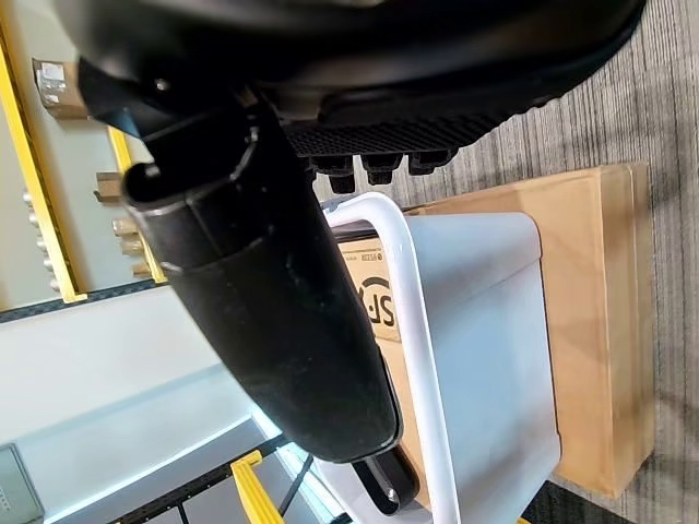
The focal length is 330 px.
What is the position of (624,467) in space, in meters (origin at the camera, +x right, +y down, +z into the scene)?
(0.443, 0.317, 0.525)

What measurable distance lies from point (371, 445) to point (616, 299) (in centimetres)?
56.5

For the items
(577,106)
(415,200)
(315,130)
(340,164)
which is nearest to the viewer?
(315,130)

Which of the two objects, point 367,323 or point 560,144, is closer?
point 367,323

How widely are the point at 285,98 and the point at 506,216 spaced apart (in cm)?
53.5

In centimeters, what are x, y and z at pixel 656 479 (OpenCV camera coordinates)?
(59.0, 40.0, 61.9)

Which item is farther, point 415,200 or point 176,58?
point 415,200

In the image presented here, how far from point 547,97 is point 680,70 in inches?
26.02

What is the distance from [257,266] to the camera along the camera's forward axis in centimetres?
6.0

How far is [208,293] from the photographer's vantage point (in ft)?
0.203

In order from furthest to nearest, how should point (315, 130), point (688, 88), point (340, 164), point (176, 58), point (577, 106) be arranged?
point (577, 106) → point (688, 88) → point (340, 164) → point (315, 130) → point (176, 58)

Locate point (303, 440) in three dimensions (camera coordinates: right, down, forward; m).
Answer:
(-0.012, 0.045, 0.088)

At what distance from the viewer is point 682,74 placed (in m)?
0.470

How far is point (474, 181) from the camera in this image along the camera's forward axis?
784mm

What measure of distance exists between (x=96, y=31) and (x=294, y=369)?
0.064 m

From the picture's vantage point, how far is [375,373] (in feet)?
0.290

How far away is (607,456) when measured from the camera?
0.521 metres

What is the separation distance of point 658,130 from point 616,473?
21.28 inches

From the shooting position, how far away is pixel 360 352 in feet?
0.273

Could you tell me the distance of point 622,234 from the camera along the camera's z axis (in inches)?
19.48

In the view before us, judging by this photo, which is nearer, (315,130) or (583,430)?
(315,130)

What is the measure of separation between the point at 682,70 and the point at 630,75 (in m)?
0.065

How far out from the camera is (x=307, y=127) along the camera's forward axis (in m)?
0.068
